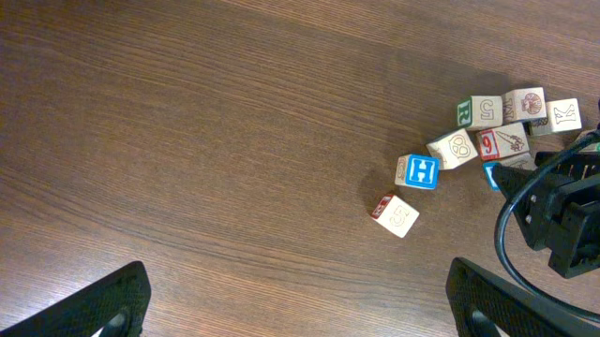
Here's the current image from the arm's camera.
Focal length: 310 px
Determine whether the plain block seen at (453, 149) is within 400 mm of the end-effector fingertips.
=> yes
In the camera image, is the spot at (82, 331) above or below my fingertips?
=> In the camera image, the spot at (82, 331) is below the fingertips.
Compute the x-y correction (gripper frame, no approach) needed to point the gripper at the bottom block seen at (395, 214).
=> Move 91 mm to the right and 95 mm down.
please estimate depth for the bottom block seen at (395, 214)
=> 292 mm, roughly.
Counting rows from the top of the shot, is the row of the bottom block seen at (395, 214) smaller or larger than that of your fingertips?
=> The row number is smaller for the bottom block seen at (395, 214).
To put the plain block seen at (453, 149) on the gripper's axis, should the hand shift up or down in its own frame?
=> For pointing at the plain block seen at (453, 149), the required vertical shift in the tool frame is down.
